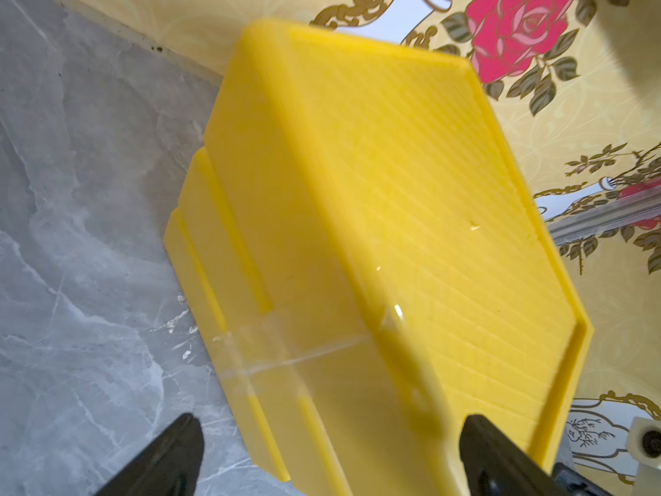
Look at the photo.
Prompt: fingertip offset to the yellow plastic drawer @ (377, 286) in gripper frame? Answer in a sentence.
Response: That's 0.017 m to the right, 0.035 m up and 0.025 m forward.

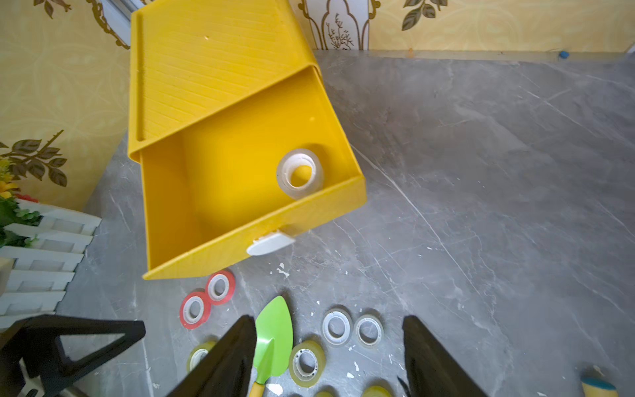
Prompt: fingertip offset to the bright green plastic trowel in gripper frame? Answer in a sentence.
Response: That's 0.077 m to the left, 0.228 m down and 0.159 m forward.

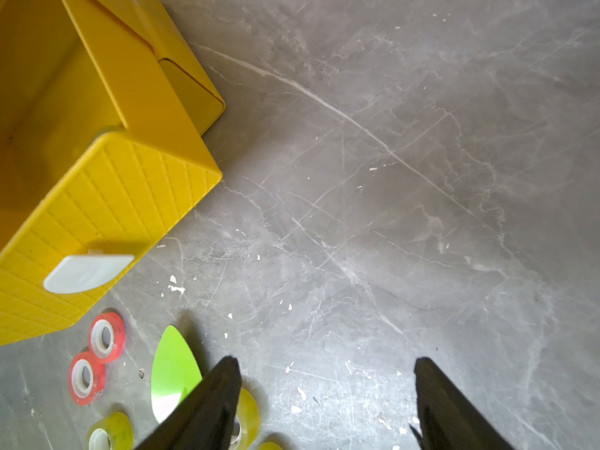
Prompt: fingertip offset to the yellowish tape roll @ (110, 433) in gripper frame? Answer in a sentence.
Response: That's 0.220 m to the left, 0.208 m down and 0.080 m forward.

